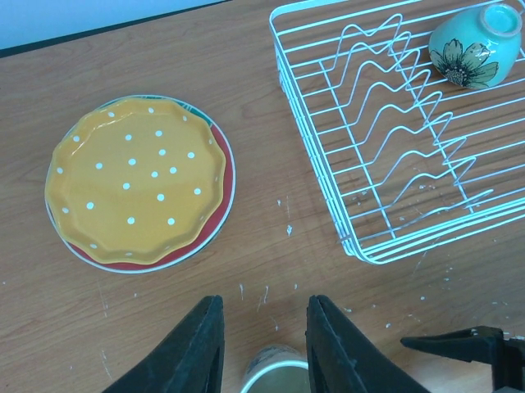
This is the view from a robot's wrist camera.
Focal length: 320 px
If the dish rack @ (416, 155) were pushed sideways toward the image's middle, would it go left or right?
left

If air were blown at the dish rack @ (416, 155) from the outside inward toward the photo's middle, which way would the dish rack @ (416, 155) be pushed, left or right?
left

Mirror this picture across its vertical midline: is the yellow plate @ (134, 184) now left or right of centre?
right

